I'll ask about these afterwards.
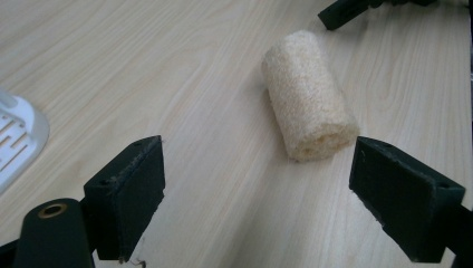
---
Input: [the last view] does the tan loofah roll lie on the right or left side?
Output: Right
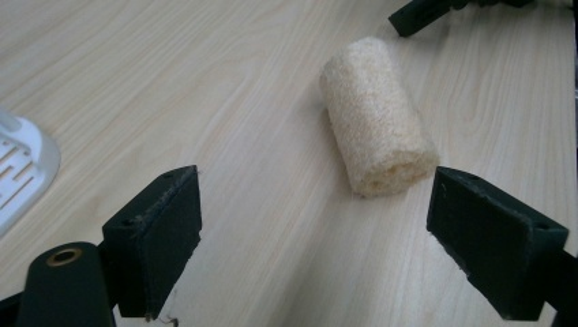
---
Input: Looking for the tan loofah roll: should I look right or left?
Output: Right
